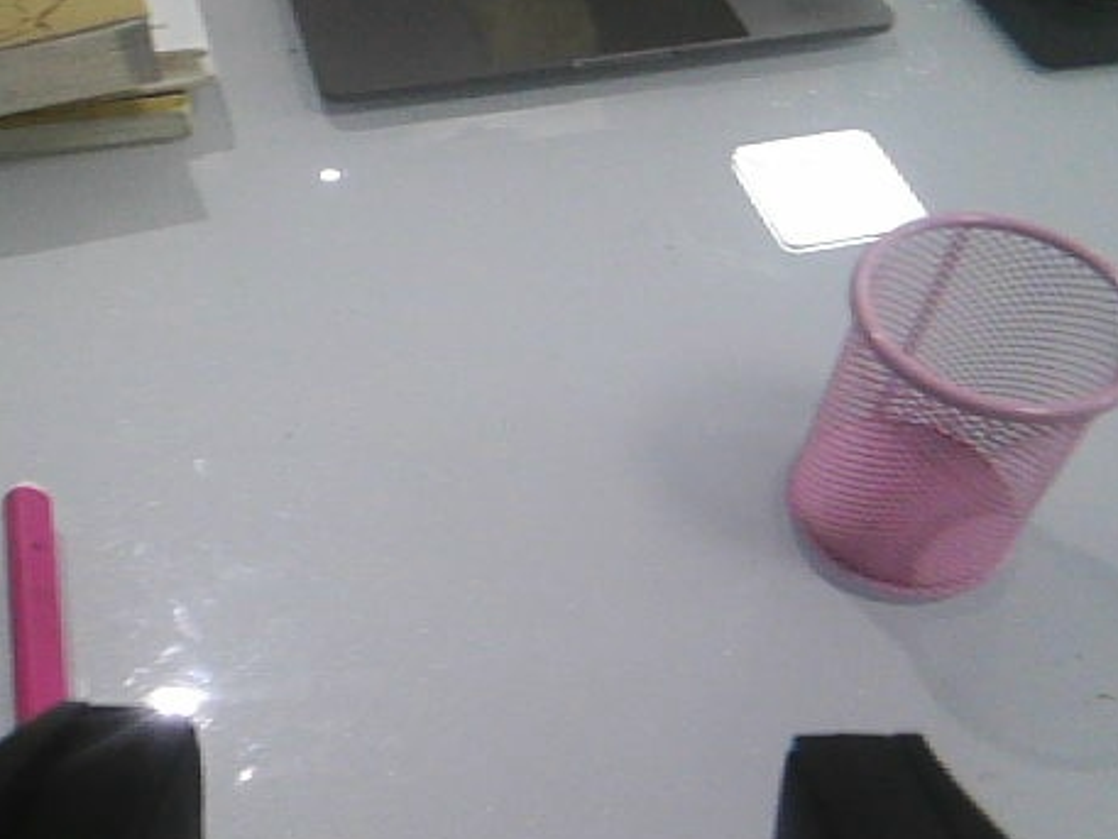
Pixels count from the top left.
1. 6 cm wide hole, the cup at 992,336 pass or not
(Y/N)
N
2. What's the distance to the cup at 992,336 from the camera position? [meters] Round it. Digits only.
0.40
